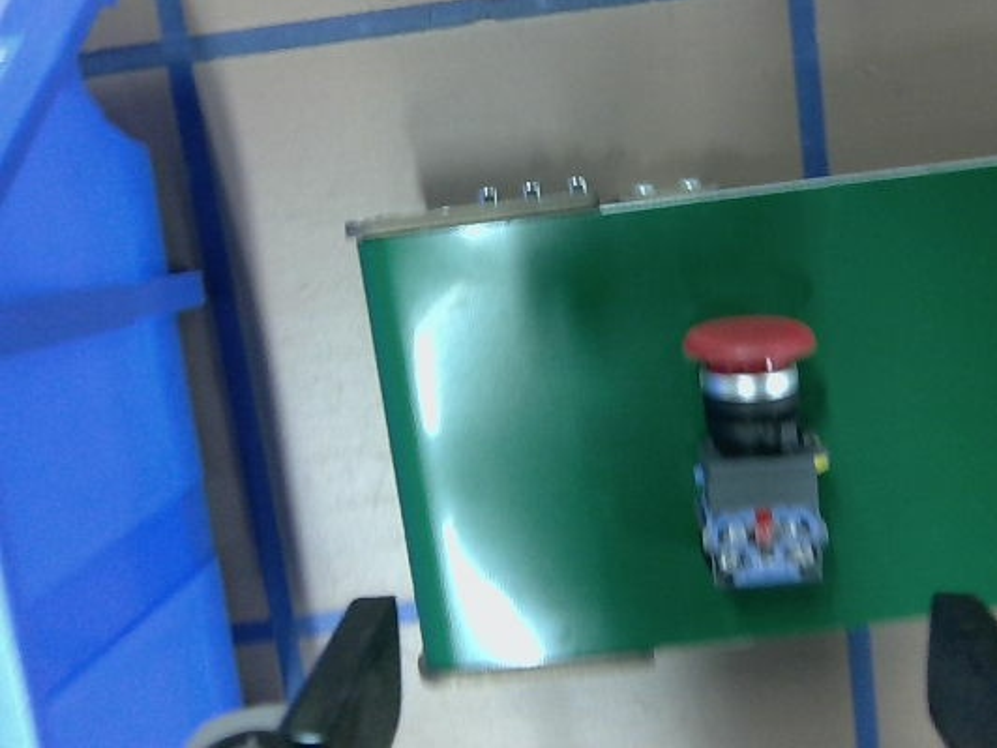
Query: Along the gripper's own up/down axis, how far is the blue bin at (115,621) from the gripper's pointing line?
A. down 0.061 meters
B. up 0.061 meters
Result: A.
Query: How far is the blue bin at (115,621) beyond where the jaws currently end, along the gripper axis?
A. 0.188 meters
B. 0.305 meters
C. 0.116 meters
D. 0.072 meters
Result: C.
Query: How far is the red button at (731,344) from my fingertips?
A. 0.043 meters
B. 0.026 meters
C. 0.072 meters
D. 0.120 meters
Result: D.
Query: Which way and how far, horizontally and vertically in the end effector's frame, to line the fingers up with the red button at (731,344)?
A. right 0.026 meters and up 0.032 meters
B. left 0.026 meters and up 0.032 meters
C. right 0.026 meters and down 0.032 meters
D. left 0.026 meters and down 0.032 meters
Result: A.
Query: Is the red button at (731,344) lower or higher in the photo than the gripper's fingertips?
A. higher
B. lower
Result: A.
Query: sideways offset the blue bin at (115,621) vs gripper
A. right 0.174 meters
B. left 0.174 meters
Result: B.
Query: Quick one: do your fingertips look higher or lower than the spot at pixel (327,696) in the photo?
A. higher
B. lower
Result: A.
